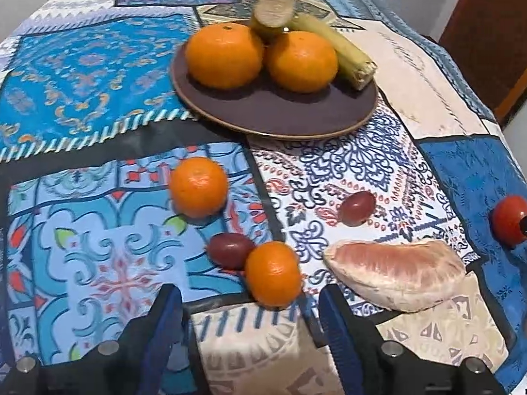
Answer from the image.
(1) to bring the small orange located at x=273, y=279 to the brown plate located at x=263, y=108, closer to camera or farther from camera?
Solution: Farther.
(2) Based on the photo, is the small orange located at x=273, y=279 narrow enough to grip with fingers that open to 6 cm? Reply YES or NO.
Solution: YES.
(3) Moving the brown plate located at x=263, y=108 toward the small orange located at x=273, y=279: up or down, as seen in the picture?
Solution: Down.
